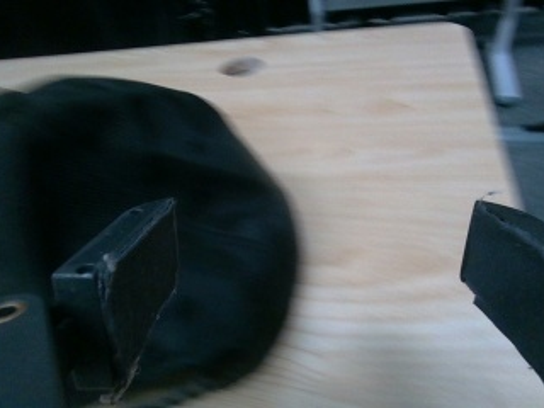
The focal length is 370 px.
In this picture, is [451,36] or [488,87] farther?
[488,87]

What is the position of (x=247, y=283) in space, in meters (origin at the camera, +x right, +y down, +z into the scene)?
(-0.012, 0.038, 0.178)

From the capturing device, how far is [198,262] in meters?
0.18

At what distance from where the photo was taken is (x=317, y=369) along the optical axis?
0.17 meters

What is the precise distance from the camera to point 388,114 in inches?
12.16

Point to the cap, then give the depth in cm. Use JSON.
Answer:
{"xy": [51, 196], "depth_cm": 15.3}

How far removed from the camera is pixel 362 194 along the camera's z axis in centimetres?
24.7

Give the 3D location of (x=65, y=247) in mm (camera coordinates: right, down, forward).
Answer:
(-84, 18, 153)

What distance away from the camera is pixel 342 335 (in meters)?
0.18

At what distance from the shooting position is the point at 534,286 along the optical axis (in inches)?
2.77

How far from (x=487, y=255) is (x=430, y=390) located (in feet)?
0.33

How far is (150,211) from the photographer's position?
87 mm

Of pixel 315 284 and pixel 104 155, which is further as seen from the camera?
pixel 315 284

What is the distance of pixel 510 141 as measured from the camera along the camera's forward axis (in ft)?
3.62

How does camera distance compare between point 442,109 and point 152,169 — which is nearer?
point 152,169

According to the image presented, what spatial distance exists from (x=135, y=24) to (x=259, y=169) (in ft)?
5.22

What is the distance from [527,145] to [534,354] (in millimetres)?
1255

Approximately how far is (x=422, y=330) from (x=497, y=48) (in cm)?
165.6
